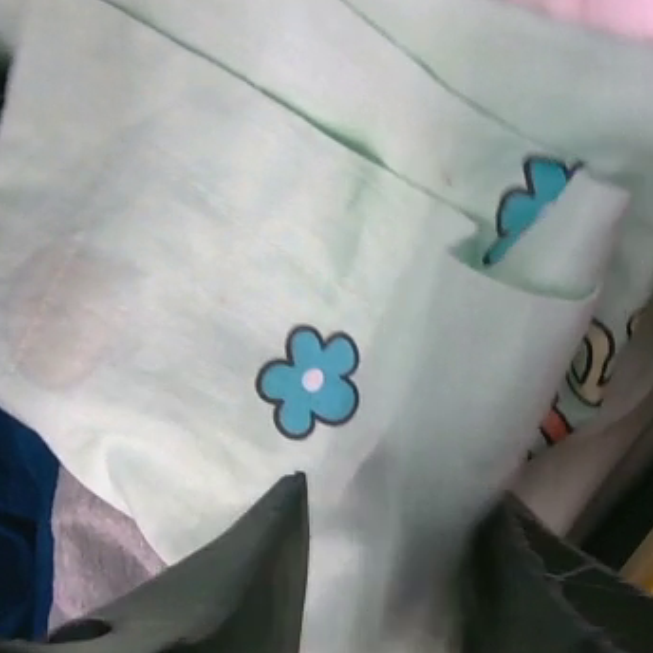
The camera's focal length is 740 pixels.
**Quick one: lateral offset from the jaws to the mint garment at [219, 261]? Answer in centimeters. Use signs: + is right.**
-3.8

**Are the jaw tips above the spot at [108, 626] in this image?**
yes

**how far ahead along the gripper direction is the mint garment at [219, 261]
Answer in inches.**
1.9

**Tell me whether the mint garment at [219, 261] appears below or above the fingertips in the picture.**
above

